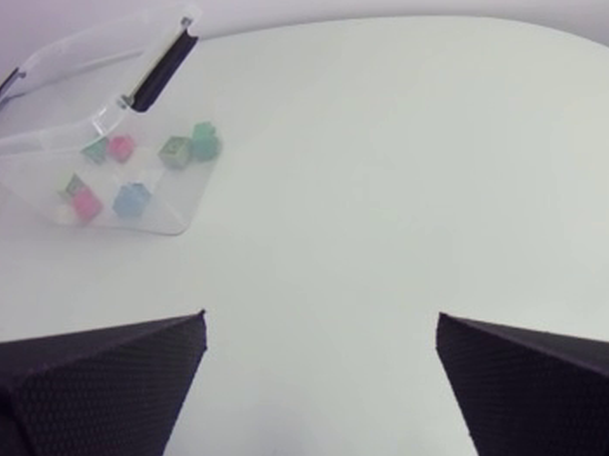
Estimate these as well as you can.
Question: Compared with pixel (x=301, y=28), is pixel (x=254, y=260) closer to the camera? True or false?
Answer: True.

Question: Estimate how far pixel (x=301, y=28) lies from pixel (x=104, y=422) in the physical scene. I need it in inches.
Answer: 25.3

Question: checking depth order, pixel (x=292, y=250) or pixel (x=104, y=422) nearer the camera?
Answer: pixel (x=104, y=422)

